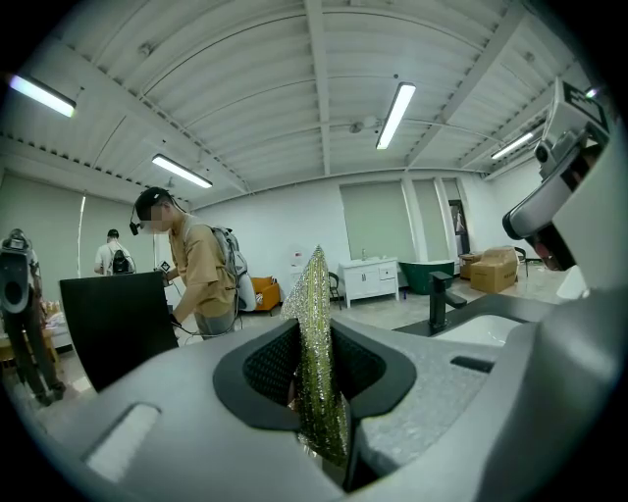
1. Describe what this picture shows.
A wide-angle view from a gripper shows something shiny and greenish-gold between its dark jaws, with a sink and black faucet nearby and several people standing in a bright room with white walls.
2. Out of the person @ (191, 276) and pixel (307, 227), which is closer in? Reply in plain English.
The person @ (191, 276), it seems.
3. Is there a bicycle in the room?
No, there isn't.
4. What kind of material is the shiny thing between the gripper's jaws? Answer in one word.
Fabric
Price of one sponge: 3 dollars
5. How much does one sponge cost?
One sponge costs 3 dollars.
